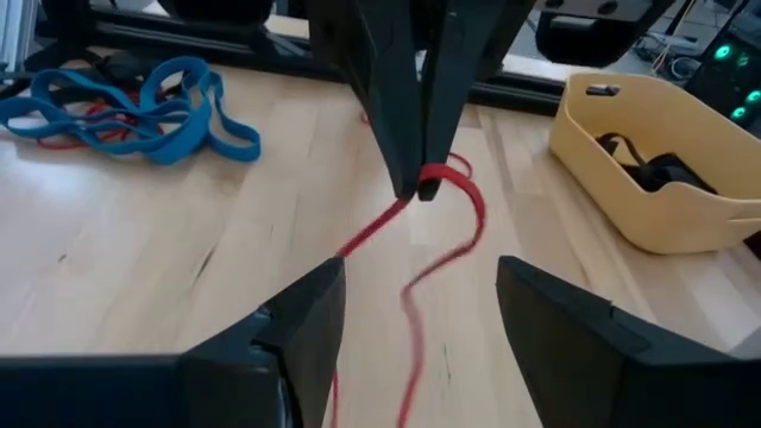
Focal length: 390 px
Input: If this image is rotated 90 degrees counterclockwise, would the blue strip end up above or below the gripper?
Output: below
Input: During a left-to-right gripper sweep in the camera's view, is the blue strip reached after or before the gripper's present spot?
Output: before
